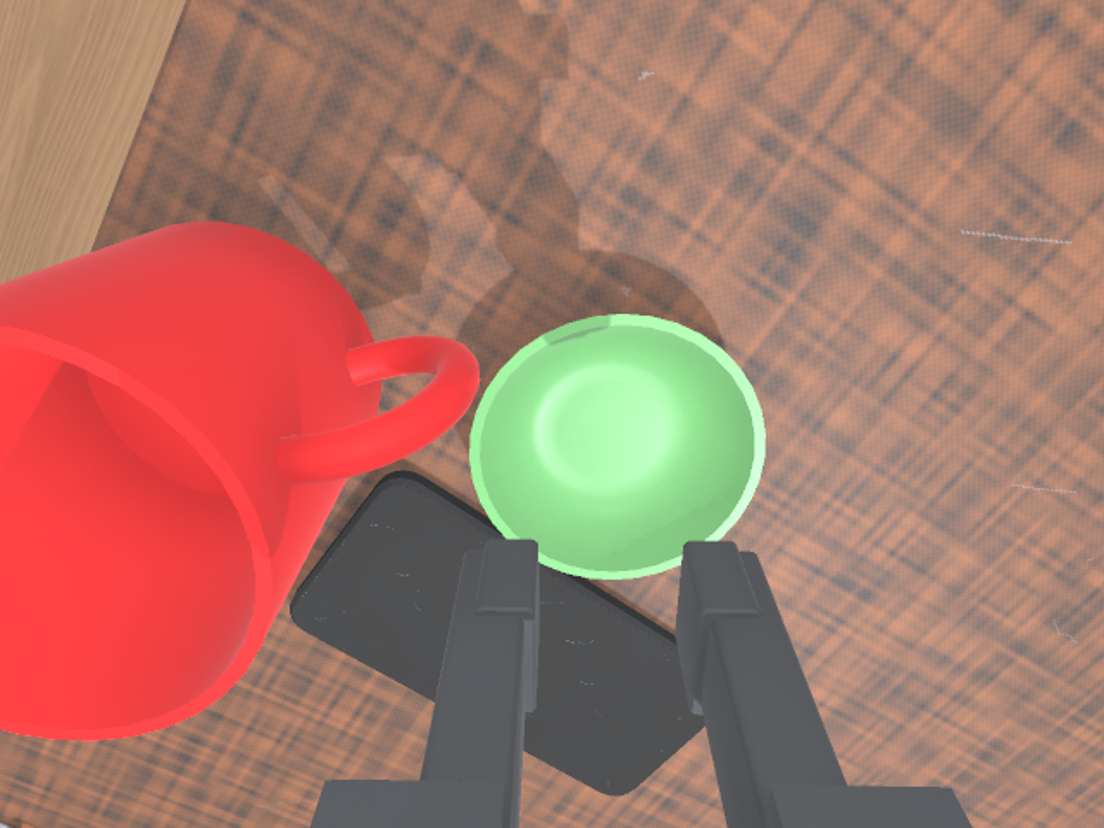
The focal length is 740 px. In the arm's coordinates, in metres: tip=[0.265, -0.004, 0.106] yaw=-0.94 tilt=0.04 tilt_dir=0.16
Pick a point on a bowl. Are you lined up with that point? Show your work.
Bowl: at (616, 445)
Where the gripper would land: (587, 422)
Gap right in the image ≈ 0.009 m
Gap up in the image ≈ -0.008 m
Image right, in the arm's axes = (cos(yaw), sin(yaw)) = (cos(-0.94), sin(-0.94)) = (0.590, -0.808)
Image up, in the arm's axes = (-sin(yaw), cos(yaw)) = (0.808, 0.590)
Move = gap right × image right + gap up × image up = 0.009 × (0.590, -0.808) + (-0.008) × (0.808, 0.590) = (-0.001, -0.012) m
New position = tip + move = (0.265, -0.004) + (-0.001, -0.012) = (0.264, -0.016) m
Distance to move = √((-0.001)² + (-0.012)²) = 0.012 m
Lined up (within 0.02 m)? 0.012 < 0.02, so yes
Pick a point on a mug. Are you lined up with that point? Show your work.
Mug: at (138, 501)
Where the gripper would land: (587, 422)
Gap right in the image ≈ -0.132 m
Gap up in the image ≈ -0.018 m
Image right, in the arm's axes = (cos(yaw), sin(yaw)) = (cos(-0.94), sin(-0.94)) = (0.590, -0.808)
Image up, in the arm's axes = (-sin(yaw), cos(yaw)) = (0.808, 0.590)
Move = gap right × image right + gap up × image up = -0.132 × (0.590, -0.808) + (-0.018) × (0.808, 0.590) = (-0.092, 0.096) m
New position = tip + move = (0.265, -0.004) + (-0.092, 0.096) = (0.173, 0.092) m
Distance to move = √((-0.092)² + 0.096²) = 0.133 m
Lined up (within 0.02 m)? 0.133 ≥ 0.02, so no
